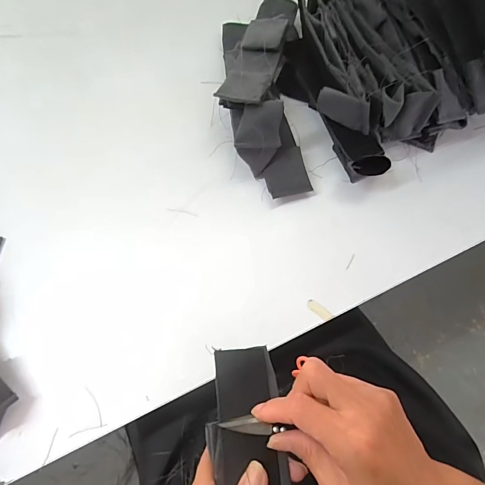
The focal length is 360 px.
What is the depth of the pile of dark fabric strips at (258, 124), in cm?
39.7
